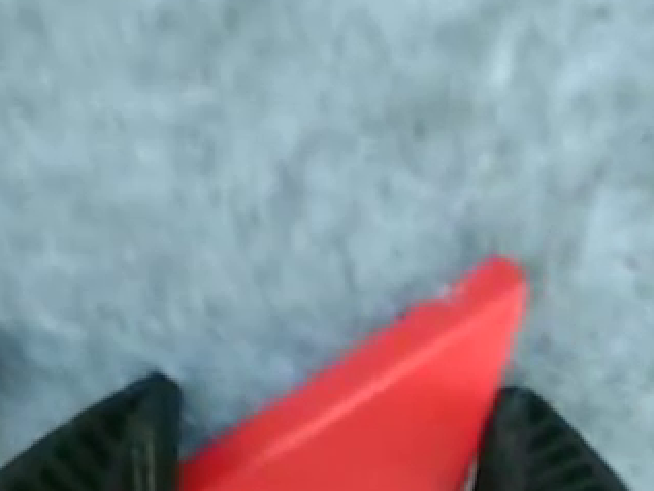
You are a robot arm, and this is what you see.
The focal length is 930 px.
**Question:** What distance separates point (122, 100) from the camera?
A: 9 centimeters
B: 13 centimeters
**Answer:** A

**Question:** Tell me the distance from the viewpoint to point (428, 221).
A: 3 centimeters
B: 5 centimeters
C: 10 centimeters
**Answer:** C

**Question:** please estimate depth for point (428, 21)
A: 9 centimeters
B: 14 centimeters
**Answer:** A

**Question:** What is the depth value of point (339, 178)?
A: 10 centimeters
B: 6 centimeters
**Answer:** A

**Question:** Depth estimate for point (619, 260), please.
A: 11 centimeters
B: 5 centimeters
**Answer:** A

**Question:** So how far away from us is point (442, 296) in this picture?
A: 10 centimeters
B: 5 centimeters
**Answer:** A

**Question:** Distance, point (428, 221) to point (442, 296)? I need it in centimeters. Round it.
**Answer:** 1 centimeter

